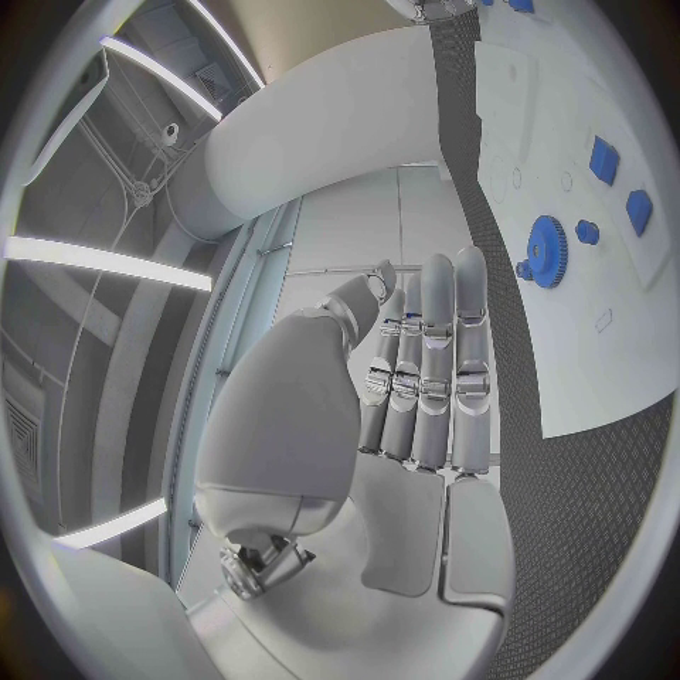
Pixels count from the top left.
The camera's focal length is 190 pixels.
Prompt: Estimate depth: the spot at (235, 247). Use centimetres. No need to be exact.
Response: Close to 182cm.

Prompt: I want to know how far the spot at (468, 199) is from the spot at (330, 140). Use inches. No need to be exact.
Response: Approximately 45in.

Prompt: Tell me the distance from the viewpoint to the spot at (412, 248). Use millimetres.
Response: About 1177mm.

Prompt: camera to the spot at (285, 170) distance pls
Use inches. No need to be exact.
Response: The camera is 48in from the spot at (285, 170).

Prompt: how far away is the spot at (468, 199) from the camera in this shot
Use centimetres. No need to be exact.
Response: 34cm or so.

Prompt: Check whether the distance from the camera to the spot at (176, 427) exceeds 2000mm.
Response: nope

